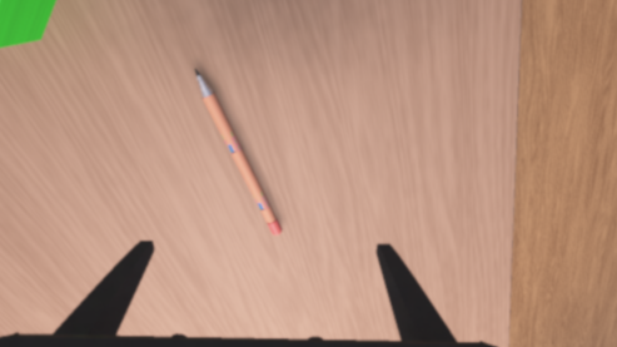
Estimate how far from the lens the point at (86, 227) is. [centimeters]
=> Approximately 25.4 centimeters.
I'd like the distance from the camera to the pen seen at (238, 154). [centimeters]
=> Close to 22.5 centimeters.
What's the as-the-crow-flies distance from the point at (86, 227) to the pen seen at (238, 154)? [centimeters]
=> It comes to 14.7 centimeters.
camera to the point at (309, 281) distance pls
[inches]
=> Somewhere near 11.9 inches.
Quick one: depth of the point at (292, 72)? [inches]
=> 8.3 inches or so.
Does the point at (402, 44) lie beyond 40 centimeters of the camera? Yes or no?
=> no
